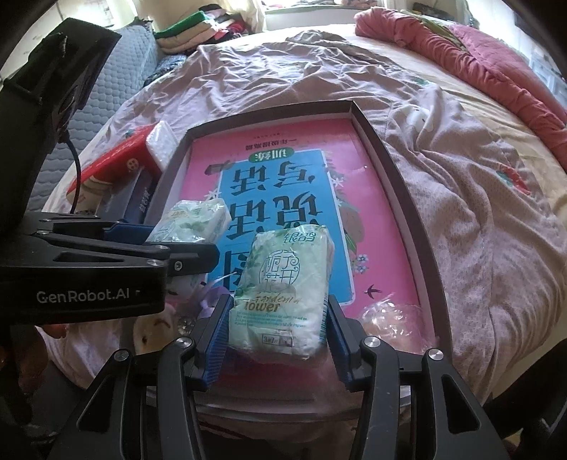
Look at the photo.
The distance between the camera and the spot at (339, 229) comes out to 17.5 cm.
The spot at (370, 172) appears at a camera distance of 20.3 cm.
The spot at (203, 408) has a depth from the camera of 9.5 cm.
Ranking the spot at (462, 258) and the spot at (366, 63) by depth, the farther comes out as the spot at (366, 63).
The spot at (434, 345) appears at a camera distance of 10.4 cm.
